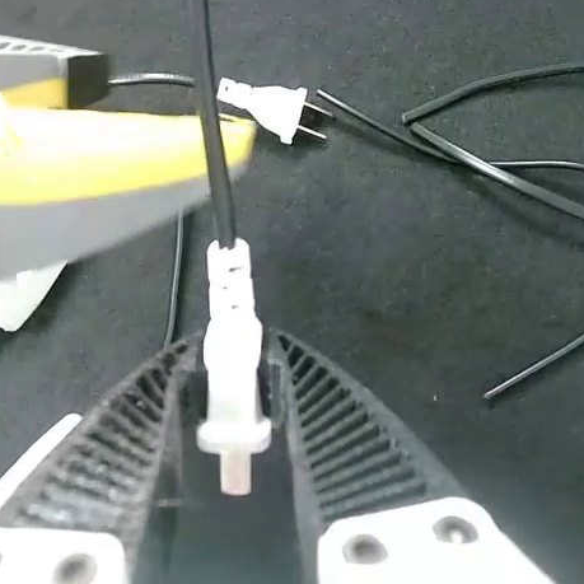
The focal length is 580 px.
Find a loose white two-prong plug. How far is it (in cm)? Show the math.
Location: (279, 107)
Endpoints: (269, 132), (275, 85)
Apparent size = sqrt((275 - 269)**2 + (132 - 85)**2) = 47 px
Actual size ~ 2.0 cm
Distance = focal length * actual size / apparent size = 580 * 2.0 / 47 = 24.7 cm
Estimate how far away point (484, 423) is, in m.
0.212
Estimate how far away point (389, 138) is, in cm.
25.8
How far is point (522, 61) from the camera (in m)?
0.263
